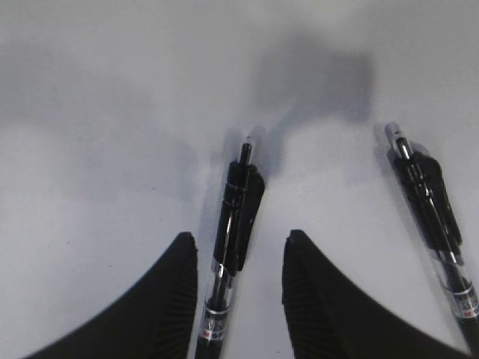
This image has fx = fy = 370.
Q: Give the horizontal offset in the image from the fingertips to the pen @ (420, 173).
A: 73 mm right
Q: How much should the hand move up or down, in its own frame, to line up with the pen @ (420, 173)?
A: 10 mm up
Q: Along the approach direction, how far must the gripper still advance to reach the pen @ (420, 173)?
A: 30 mm
